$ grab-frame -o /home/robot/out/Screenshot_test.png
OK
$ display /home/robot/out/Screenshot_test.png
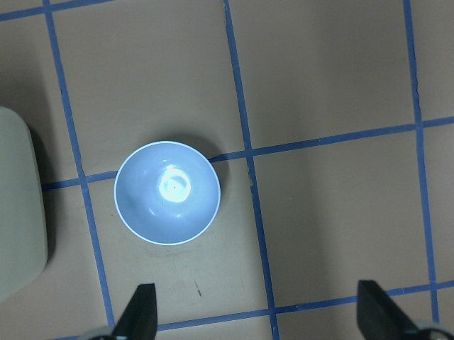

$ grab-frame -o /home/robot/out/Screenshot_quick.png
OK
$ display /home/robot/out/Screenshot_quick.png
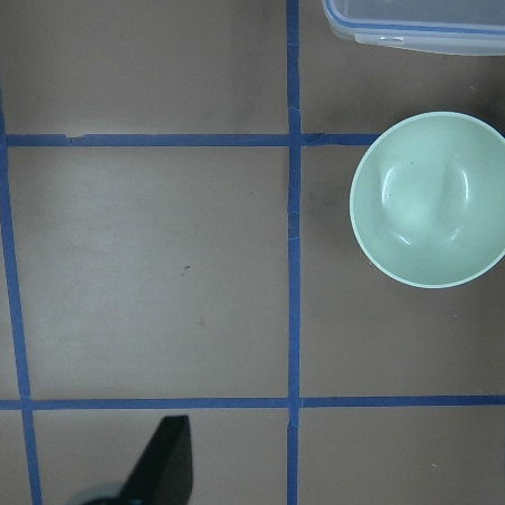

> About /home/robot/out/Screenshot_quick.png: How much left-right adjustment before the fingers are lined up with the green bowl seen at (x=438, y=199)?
It comes to 99 millimeters to the right.
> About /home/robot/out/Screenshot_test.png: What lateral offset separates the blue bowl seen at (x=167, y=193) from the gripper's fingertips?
I'd say 103 millimeters to the left.
